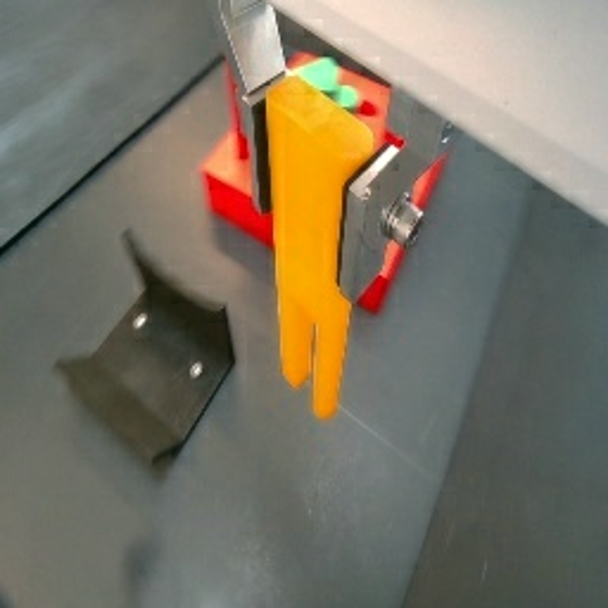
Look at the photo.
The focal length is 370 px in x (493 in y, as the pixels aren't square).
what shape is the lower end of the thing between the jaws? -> it splits into two narrow prongs with a slot between them.
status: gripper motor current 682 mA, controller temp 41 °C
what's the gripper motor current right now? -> the gripper motor current is 682 mA.
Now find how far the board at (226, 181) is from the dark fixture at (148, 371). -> 6.9 inches
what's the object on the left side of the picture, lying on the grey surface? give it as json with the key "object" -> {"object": "black bracket-like holder with angled sides and two screws"}
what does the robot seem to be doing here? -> it seems to be holding an orange piece in its gripper and moving it above the work surface.
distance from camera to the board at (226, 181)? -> 16.3 inches
